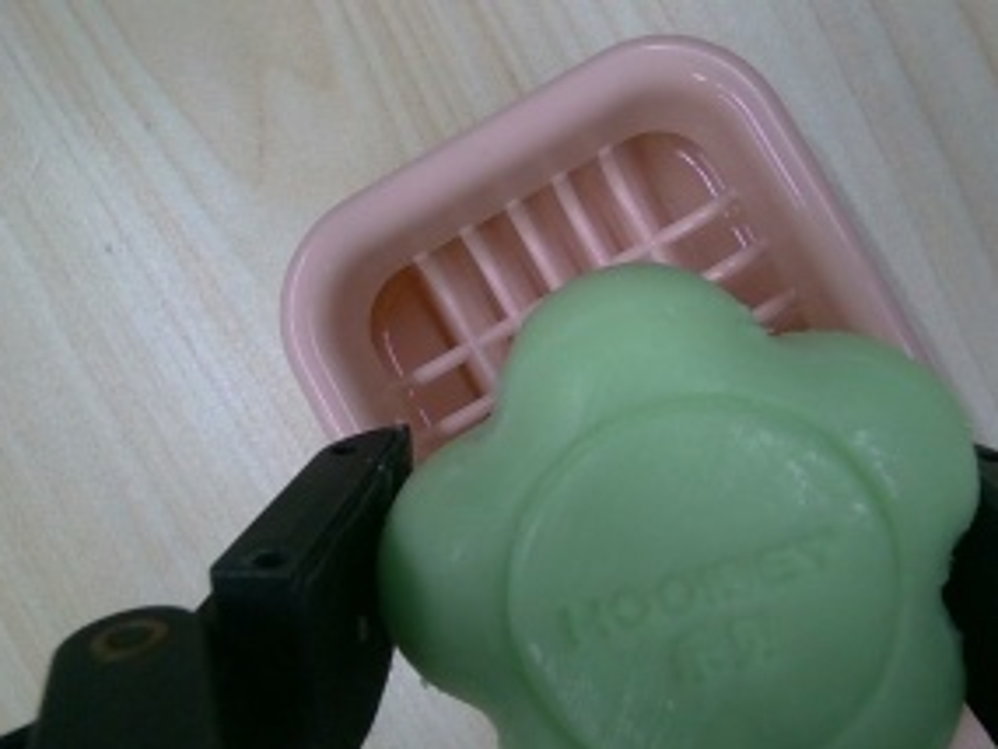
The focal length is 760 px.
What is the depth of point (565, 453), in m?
0.070
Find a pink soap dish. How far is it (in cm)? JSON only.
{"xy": [646, 166], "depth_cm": 12.3}
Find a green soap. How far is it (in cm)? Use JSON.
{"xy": [667, 551], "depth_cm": 6.9}
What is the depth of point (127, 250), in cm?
15.0
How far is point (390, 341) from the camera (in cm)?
12.8
